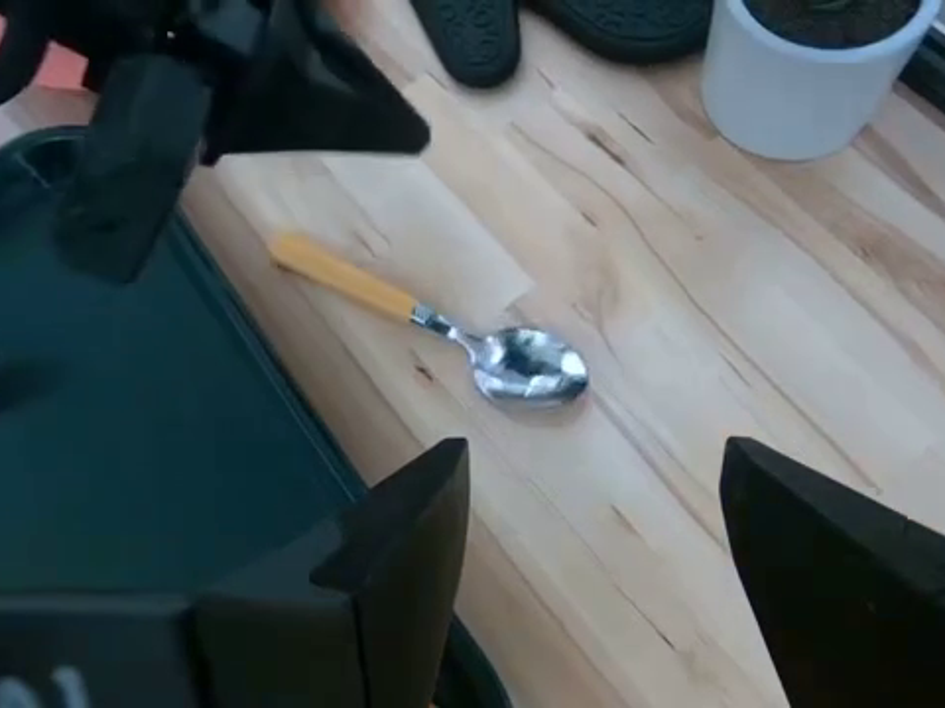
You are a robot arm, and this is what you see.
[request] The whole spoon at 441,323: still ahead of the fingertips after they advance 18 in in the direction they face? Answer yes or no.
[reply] no
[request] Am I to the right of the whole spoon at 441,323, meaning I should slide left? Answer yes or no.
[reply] yes
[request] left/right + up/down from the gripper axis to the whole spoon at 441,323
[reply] 2.3 in to the left / 1.7 in down
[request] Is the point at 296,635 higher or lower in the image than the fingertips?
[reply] lower
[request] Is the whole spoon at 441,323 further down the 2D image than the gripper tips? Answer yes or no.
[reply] no
